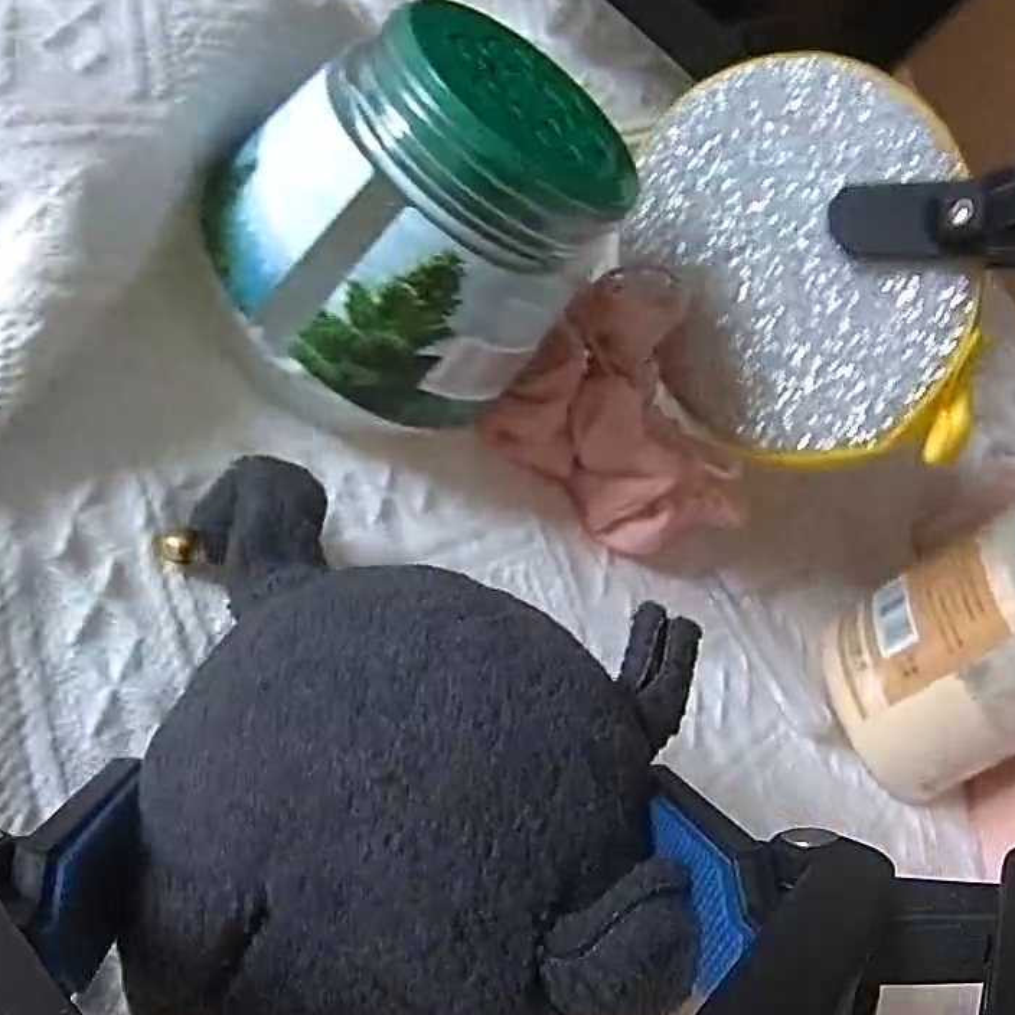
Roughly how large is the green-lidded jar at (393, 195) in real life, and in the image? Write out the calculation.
Physical span ~ 7.4 cm
Endpoints: (286, 99), (545, 331)
Apparent span = sqrt((545 - 286)**2 + (331 - 99)**2) = 348 px
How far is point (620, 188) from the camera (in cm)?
21.8
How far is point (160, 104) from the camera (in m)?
0.21
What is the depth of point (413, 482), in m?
0.25
